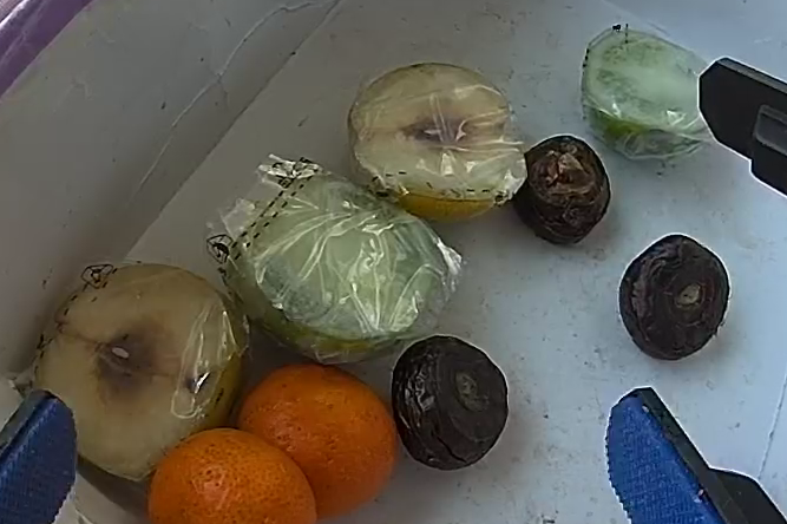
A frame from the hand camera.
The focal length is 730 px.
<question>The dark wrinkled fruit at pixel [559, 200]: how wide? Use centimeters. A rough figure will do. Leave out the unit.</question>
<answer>4</answer>
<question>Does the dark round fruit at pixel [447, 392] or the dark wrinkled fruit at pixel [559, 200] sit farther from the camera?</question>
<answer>dark wrinkled fruit</answer>
